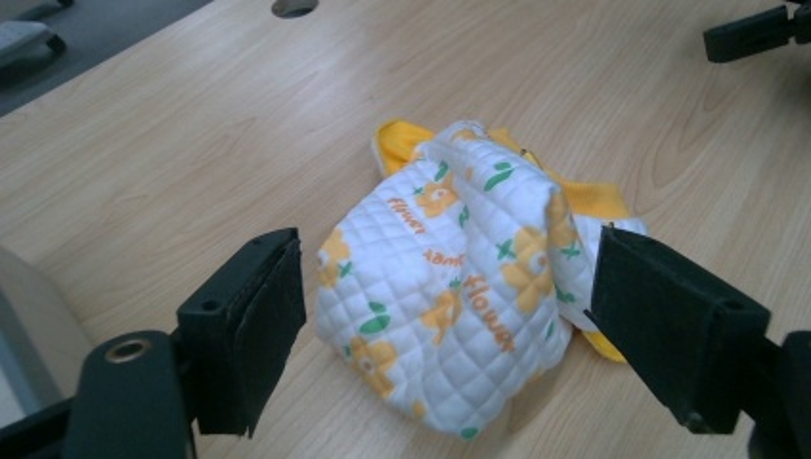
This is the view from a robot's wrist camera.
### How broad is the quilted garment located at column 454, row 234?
11.3 centimeters

